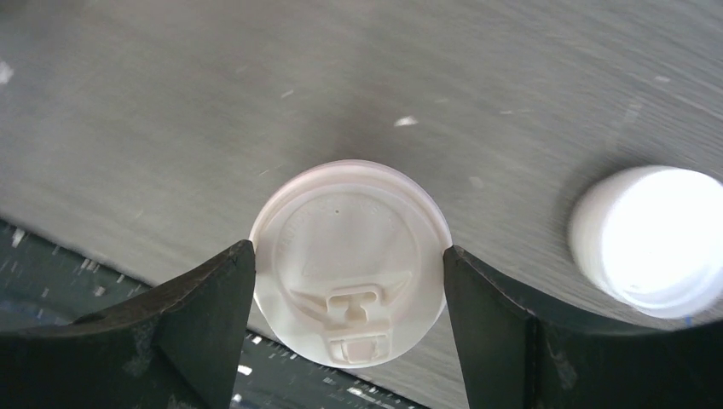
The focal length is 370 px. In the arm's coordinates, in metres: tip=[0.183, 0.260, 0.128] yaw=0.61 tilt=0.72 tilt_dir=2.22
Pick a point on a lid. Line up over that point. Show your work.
Lid: at (352, 239)
Spot straight below the gripper: (349, 253)
Gap right in the image ≈ 0.002 m
Gap up in the image ≈ 0.006 m
Image right, in the arm's axes = (cos(yaw), sin(yaw)) = (cos(0.61), sin(0.61)) = (0.820, 0.573)
Image up, in the arm's axes = (-sin(yaw), cos(yaw)) = (-0.573, 0.820)
Move = gap right · image right + gap up · image up = 0.002 · (0.820, 0.573) + 0.006 · (-0.573, 0.820) = (-0.002, 0.006) m
Target = tip + move = (0.183, 0.260) + (-0.002, 0.006) = (0.181, 0.266) m
Distance to move = √((-0.002)² + 0.006²) = 0.006 m
Lined up before moving (within 0.02 m)? 0.006 < 0.02, so yes
